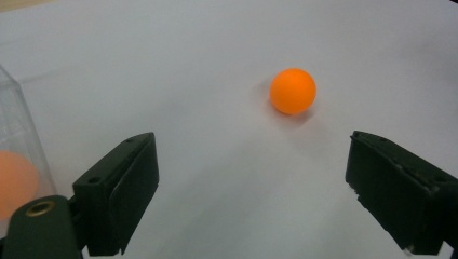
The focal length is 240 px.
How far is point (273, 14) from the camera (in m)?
0.314
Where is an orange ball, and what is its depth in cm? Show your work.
Location: (293, 87)
Edges: (270, 91), (315, 91)
Size in pixels = 315 - 270 = 45 px
Actual size ≈ 3.7 cm
Depth = focal length · actual size / size in pixels = 240 · 3.7 / 45 = 19.7 cm
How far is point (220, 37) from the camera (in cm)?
27.4
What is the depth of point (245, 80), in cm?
23.7
